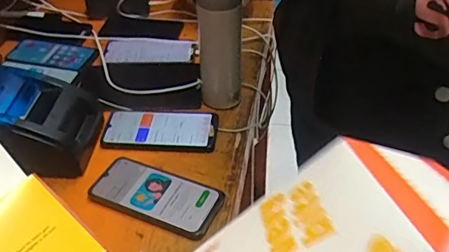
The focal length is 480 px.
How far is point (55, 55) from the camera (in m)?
0.907
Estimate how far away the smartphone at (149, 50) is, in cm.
90.0
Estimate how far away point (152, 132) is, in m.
0.730
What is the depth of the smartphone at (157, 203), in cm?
63.4
